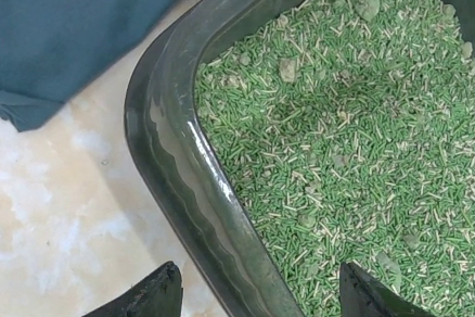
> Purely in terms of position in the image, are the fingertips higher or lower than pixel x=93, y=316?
higher
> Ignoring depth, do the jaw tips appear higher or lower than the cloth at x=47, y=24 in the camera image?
lower
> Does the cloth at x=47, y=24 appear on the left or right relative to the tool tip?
left
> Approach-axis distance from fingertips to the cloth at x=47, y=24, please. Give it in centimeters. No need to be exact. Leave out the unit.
17
